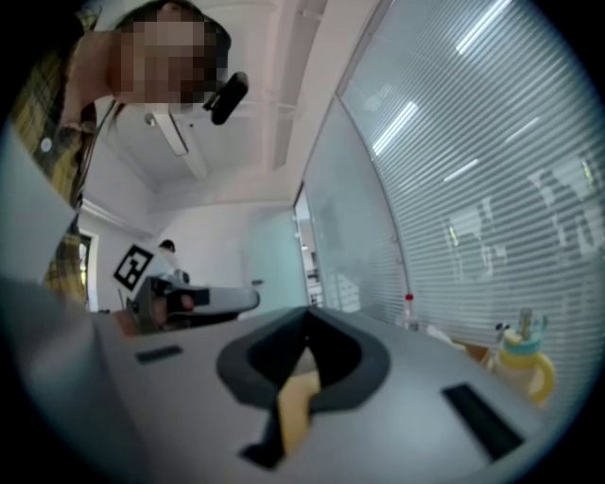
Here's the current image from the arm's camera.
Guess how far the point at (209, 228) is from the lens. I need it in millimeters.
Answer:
2444 millimeters.
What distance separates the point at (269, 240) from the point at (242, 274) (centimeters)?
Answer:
79.6 centimeters.
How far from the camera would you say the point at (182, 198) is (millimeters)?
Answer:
2470 millimeters.
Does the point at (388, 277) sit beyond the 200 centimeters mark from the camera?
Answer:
No.
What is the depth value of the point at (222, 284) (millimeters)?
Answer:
2233 millimeters.
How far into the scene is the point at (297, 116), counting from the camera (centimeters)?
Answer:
188.3 centimeters.
